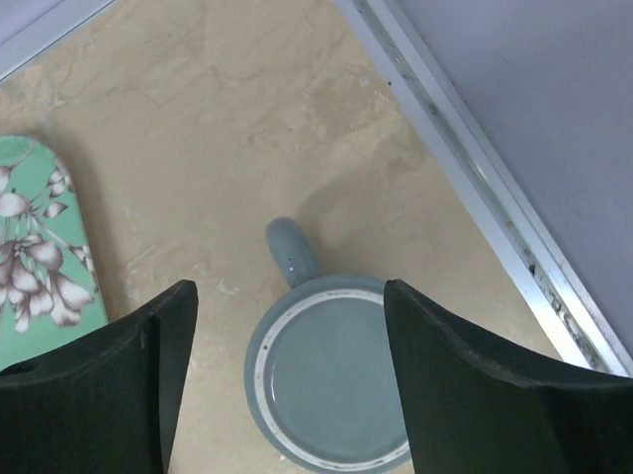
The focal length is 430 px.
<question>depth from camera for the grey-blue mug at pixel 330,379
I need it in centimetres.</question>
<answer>roughly 21.2 cm</answer>
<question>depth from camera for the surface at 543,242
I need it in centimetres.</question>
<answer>roughly 29.9 cm</answer>
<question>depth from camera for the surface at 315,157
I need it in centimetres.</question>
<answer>roughly 29.4 cm</answer>
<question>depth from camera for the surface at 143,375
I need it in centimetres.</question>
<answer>roughly 9.4 cm</answer>
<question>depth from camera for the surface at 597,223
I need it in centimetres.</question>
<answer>roughly 27.0 cm</answer>
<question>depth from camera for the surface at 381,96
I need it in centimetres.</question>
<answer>roughly 29.4 cm</answer>
